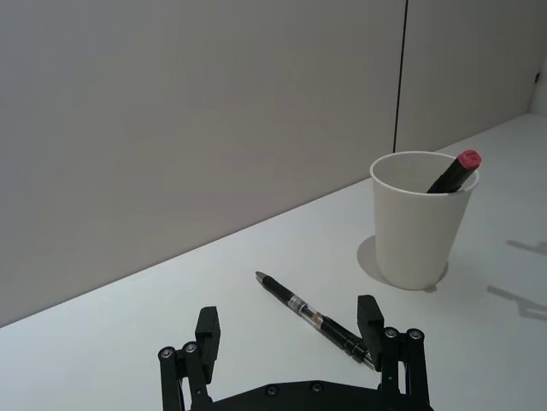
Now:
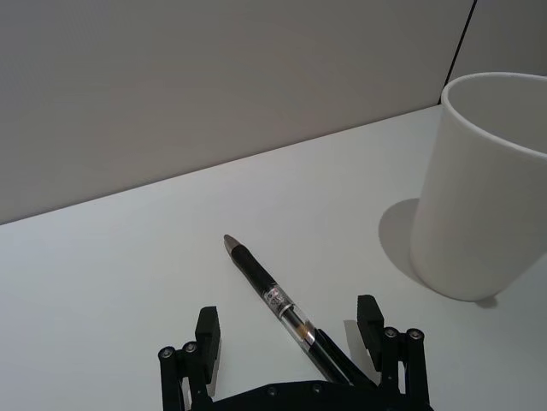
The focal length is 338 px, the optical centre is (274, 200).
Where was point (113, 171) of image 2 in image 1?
[174, 240]
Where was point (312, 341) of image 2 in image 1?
[321, 321]
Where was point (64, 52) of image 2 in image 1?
[151, 170]
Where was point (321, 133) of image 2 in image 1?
[311, 198]
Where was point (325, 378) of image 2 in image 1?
[332, 344]
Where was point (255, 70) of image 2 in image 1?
[261, 164]
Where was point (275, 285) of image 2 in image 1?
[293, 295]
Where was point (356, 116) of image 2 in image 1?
[334, 184]
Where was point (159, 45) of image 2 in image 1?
[203, 158]
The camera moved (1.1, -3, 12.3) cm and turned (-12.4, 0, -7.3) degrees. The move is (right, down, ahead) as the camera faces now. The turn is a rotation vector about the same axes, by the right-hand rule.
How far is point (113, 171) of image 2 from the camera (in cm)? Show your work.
Match in image 1: (174, 240)
Lens distortion: small
With the camera's turn undone = (174, 240) rotated by (12.4, 0, 7.3) degrees = (174, 154)
Disparity in x = 174 - 113 = 61 px
Pixels from centre = 174 - 274 = -100 px
Depth = (focal length * move right - pixels from centre * move ahead) / disparity = (338 * 1.1 - (-100) * 12.3) / 61 = (371.8 - (-1230)) / 61 = 1601.8 / 61 = 26.3 cm
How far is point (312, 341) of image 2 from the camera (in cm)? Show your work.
Match in image 1: (321, 321)
Lens distortion: small
With the camera's turn undone = (321, 321) rotated by (12.4, 0, 7.3) degrees = (308, 248)
Disparity in y = 248 - 341 = -93 px
Pixels from centre = 248 - 200 = 48 px
Depth = (focal length * move down - pixels from centre * move ahead) / disparity = (338 * (-3) - 48 * 12.3) / (-93) = (-1014 - 590.4) / (-93) = -1604.4 / (-93) = 17.3 cm
